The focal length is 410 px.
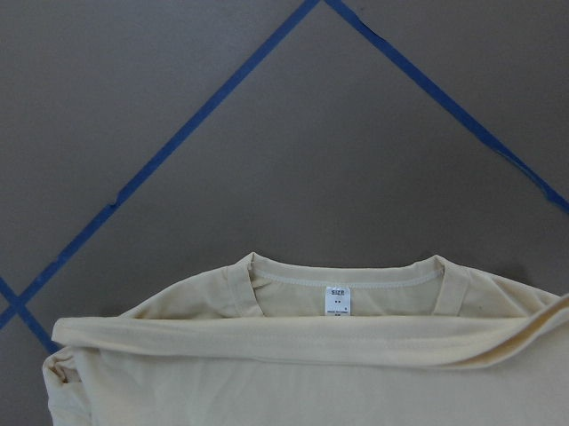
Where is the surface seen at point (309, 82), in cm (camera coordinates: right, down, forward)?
(2.1, -11.2, 35.6)

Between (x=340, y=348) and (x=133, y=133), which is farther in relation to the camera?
(x=133, y=133)

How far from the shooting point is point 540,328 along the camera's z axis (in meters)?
0.289

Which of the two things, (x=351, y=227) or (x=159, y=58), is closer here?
(x=351, y=227)

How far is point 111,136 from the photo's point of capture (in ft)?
1.228

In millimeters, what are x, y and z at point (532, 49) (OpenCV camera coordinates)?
(202, -133, 334)

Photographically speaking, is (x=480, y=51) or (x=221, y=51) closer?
(x=480, y=51)

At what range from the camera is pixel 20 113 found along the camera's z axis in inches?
15.29

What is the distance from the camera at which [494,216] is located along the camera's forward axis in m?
0.327

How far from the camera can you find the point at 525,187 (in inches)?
12.81

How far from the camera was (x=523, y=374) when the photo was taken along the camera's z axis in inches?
12.34

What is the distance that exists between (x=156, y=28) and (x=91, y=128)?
11.0 cm

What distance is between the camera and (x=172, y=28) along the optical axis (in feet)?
1.239

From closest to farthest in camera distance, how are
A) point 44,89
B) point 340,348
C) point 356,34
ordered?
point 340,348, point 356,34, point 44,89

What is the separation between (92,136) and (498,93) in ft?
1.162

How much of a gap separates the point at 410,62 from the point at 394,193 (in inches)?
4.40

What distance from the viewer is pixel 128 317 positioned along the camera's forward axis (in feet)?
1.138

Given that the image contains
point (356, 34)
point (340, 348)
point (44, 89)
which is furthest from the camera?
point (44, 89)

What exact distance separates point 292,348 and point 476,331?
142 millimetres

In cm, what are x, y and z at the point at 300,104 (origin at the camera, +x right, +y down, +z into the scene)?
(1.2, -9.3, 35.6)

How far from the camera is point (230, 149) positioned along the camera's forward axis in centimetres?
36.0

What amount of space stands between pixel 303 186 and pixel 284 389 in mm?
168

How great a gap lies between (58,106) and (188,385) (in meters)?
0.280
